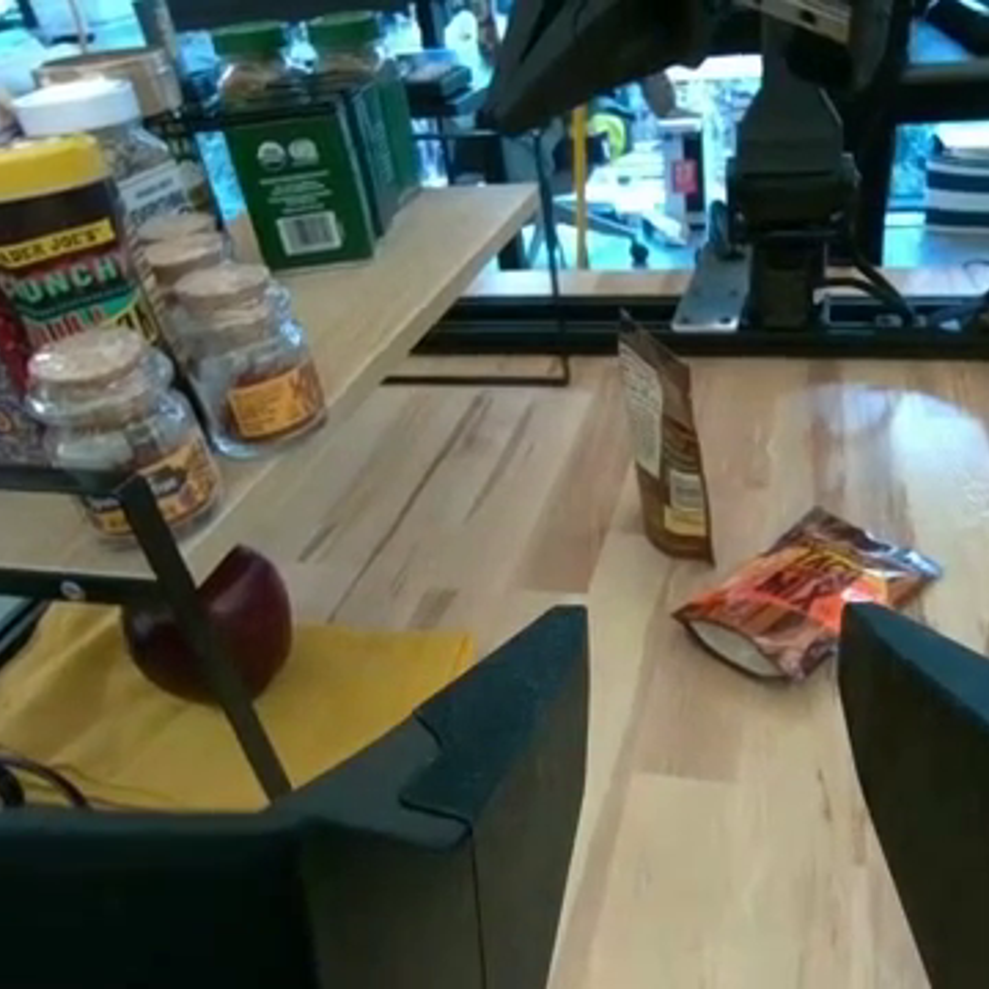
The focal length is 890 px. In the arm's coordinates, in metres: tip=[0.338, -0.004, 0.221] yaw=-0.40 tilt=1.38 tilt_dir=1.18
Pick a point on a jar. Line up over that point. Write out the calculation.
Jar: at (119, 421)
Where the gripper would land: below the picture
Offset right in the picture ~ -0.157 m
Offset up in the picture ~ 0.148 m
Picture right, in the arm's axes = (cos(yaw), sin(yaw)) = (cos(-0.40), sin(-0.40)) = (0.921, -0.389)
Picture up, in the arm's axes = (-sin(yaw), cos(yaw)) = (0.389, 0.921)
Move = offset right * picture right + offset up * picture up = -0.157 * (0.921, -0.389) + 0.148 * (0.389, 0.921) = (-0.087, 0.197) m
Goal = tip + move = (0.338, -0.004) + (-0.087, 0.197) = (0.251, 0.193) m
Distance to move = sqrt((-0.087)**2 + 0.197**2) = 0.215 m
Lined up already (within 0.02 m)? 0.215 >= 0.02, so no
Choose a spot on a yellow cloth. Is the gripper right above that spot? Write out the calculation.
Yellow cloth: at (70, 710)
Where the gripper would land: below the picture
Offset right in the picture ~ -0.278 m
Offset up in the picture ~ 0.217 m
Picture right, in the arm's axes = (cos(yaw), sin(yaw)) = (cos(-0.40), sin(-0.40)) = (0.921, -0.389)
Picture up, in the arm's axes = (-sin(yaw), cos(yaw)) = (0.389, 0.921)
Move = offset right * picture right + offset up * picture up = -0.278 * (0.921, -0.389) + 0.217 * (0.389, 0.921) = (-0.172, 0.308) m
Goal = tip + move = (0.338, -0.004) + (-0.172, 0.308) = (0.166, 0.304) m
Distance to move = sqrt((-0.172)**2 + 0.308**2) = 0.353 m
Lined up (within 0.02 m)? 0.353 >= 0.02, so no
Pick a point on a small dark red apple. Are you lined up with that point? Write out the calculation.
Small dark red apple: at (245, 603)
Where the gripper would land: below the picture
Offset right in the picture ~ -0.184 m
Offset up in the picture ~ 0.227 m
Picture right, in the arm's axes = (cos(yaw), sin(yaw)) = (cos(-0.40), sin(-0.40)) = (0.921, -0.389)
Picture up, in the arm's axes = (-sin(yaw), cos(yaw)) = (0.389, 0.921)
Move = offset right * picture right + offset up * picture up = -0.184 * (0.921, -0.389) + 0.227 * (0.389, 0.921) = (-0.081, 0.281) m
Goal = tip + move = (0.338, -0.004) + (-0.081, 0.281) = (0.257, 0.277) m
Distance to move = sqrt((-0.081)**2 + 0.281**2) = 0.292 m
Lined up (within 0.02 m)? 0.292 >= 0.02, so no
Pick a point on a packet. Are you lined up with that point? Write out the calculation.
Packet: at (765, 619)
Where the gripper would land: below the picture
Offset right in the picture ~ 0.045 m
Offset up in the picture ~ 0.244 m
Picture right, in the arm's axes = (cos(yaw), sin(yaw)) = (cos(-0.40), sin(-0.40)) = (0.921, -0.389)
Picture up, in the arm's axes = (-sin(yaw), cos(yaw)) = (0.389, 0.921)
Move = offset right * picture right + offset up * picture up = 0.045 * (0.921, -0.389) + 0.244 * (0.389, 0.921) = (0.136, 0.207) m
Goal = tip + move = (0.338, -0.004) + (0.136, 0.207) = (0.474, 0.203) m
Distance to move = sqrt(0.136**2 + 0.207**2) = 0.248 m
Lined up (within 0.02 m)? 0.248 >= 0.02, so no
